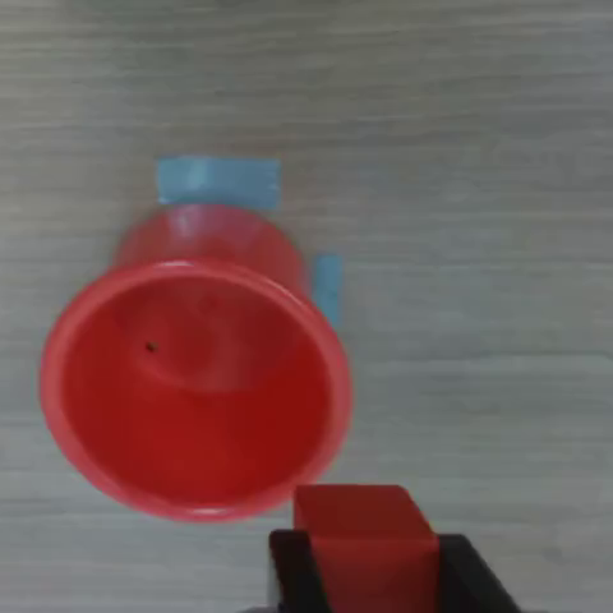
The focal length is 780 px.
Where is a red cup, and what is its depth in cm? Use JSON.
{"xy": [196, 377], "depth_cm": 30.6}
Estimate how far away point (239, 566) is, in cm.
36.5
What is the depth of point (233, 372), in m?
0.305
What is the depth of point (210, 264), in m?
0.214
